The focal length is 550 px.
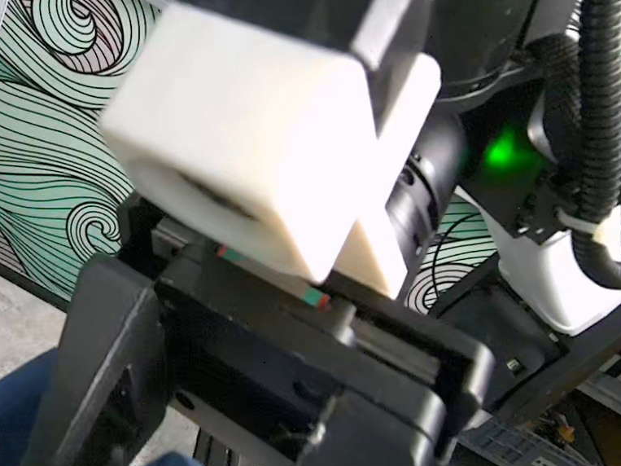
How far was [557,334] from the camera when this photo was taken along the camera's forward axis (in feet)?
1.403

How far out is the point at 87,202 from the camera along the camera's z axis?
0.720 m

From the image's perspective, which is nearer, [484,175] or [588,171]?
[588,171]

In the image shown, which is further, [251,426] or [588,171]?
[588,171]

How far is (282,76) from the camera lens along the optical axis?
6.4cm

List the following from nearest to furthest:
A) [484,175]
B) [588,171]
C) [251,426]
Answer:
1. [251,426]
2. [588,171]
3. [484,175]

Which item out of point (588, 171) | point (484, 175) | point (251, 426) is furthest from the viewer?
point (484, 175)

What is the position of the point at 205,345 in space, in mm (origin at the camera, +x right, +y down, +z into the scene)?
(-31, 29, 152)

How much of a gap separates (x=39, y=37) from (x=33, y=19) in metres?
0.021

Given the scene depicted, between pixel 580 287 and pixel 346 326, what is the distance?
260 millimetres

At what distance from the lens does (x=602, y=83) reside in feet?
0.588

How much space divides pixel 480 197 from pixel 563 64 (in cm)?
5.5

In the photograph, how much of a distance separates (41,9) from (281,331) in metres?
0.630

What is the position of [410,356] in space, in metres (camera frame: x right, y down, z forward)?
(0.023, 0.029, 0.148)

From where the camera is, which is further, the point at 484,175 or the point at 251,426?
the point at 484,175

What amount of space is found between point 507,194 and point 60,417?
0.174 meters

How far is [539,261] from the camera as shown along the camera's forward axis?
345 millimetres

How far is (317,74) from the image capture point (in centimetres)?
6.3

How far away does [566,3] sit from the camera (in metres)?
0.185

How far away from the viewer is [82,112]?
66.4 cm

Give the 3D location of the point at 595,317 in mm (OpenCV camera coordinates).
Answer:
(171, 49, 395)

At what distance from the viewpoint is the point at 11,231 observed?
737 mm
